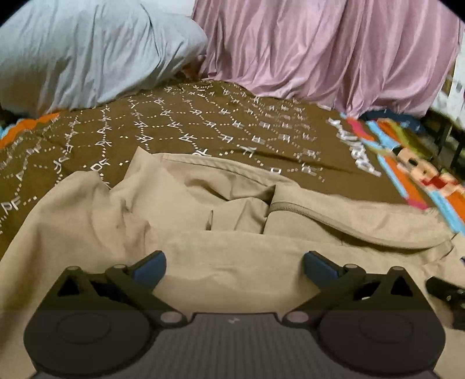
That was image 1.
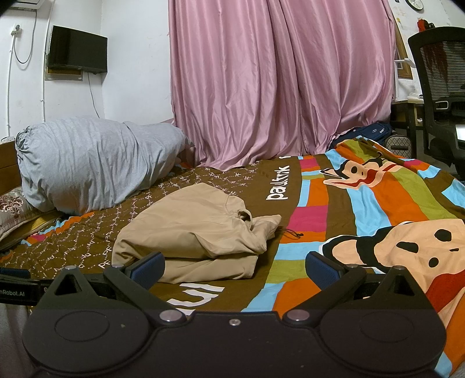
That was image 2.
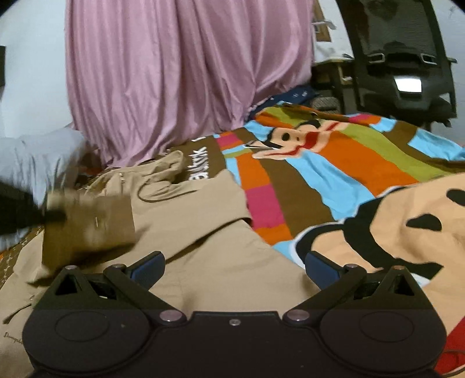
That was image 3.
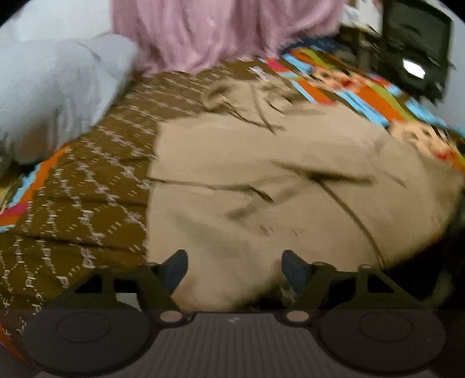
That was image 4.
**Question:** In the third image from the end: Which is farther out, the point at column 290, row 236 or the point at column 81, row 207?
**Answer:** point at column 81, row 207

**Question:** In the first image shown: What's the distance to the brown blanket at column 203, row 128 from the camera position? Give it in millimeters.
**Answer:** 405

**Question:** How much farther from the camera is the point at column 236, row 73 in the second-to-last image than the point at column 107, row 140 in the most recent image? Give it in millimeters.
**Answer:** 611

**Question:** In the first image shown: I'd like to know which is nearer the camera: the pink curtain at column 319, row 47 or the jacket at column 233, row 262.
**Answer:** jacket

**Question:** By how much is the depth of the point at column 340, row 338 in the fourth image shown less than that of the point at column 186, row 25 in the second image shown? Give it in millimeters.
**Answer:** 1134

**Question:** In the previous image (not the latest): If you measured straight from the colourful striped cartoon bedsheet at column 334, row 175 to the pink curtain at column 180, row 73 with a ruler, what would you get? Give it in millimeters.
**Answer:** 1024

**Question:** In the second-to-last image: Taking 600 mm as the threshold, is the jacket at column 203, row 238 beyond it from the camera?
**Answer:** no

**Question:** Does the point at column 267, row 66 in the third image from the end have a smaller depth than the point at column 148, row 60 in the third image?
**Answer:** no

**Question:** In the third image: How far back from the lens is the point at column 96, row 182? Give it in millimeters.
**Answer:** 527

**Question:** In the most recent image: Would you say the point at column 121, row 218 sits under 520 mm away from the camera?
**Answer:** yes

